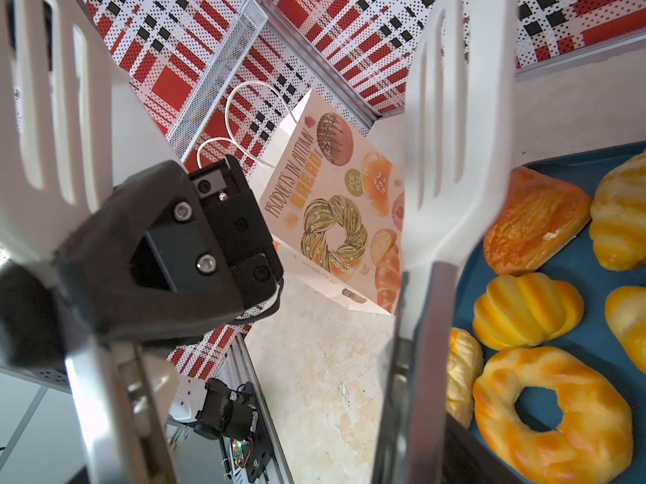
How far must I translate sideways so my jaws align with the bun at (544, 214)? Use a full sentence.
The side offset from the fingertips to the bun at (544, 214) works out to 11.0 inches right.

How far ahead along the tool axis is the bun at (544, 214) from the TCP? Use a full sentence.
Projected onto the approach axis, the distance from the fingertips to the bun at (544, 214) comes to 9.0 inches.

